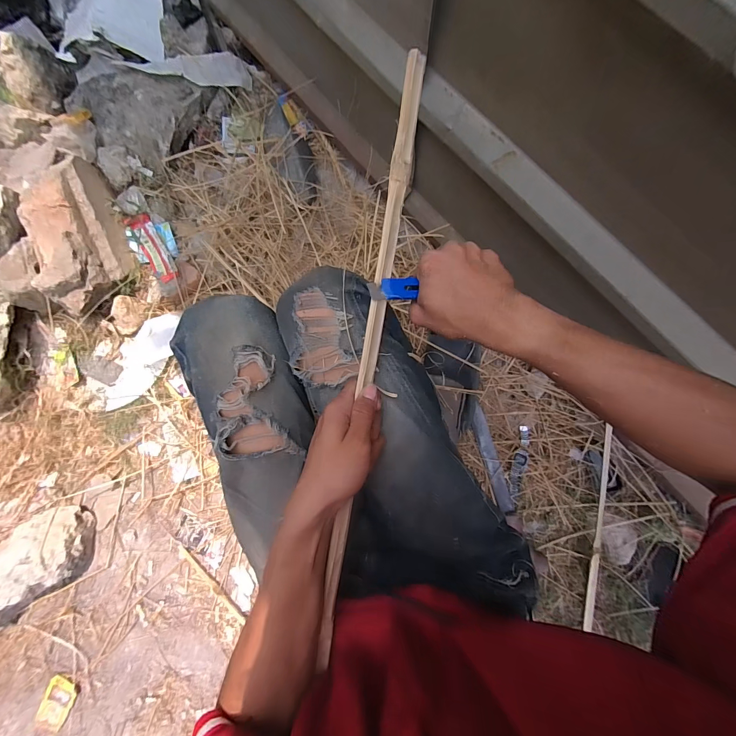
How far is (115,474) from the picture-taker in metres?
0.812

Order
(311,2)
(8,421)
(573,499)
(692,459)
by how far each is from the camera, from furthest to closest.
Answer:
(8,421)
(573,499)
(311,2)
(692,459)

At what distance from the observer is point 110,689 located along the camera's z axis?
74.1 cm

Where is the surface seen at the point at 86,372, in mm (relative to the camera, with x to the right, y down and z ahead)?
(-714, 12, 831)

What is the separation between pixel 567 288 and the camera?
578mm

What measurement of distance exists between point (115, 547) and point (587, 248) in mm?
1164

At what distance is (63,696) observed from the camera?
0.727 m

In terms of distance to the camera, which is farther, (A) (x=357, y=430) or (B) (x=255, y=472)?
(B) (x=255, y=472)

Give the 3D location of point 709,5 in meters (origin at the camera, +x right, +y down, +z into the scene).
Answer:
(0.264, -0.280, 0.253)

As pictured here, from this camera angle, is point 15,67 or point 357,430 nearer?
point 357,430

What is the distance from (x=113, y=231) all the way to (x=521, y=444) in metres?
1.101

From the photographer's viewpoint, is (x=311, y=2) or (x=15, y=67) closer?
(x=311, y=2)

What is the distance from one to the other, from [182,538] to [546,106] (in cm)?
107.7

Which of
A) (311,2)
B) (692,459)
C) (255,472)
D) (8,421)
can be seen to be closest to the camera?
(692,459)

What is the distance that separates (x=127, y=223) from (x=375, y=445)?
3.000 ft

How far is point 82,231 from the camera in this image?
29.19 inches

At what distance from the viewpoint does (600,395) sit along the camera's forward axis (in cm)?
28.8

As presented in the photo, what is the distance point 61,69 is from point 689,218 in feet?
4.679

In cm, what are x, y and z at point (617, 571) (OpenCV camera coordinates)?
(51.3, 41.8, 67.4)

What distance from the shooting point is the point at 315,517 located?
293 mm

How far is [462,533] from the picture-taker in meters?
0.389

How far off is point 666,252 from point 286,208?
0.745 m

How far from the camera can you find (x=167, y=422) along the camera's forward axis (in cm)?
81.8
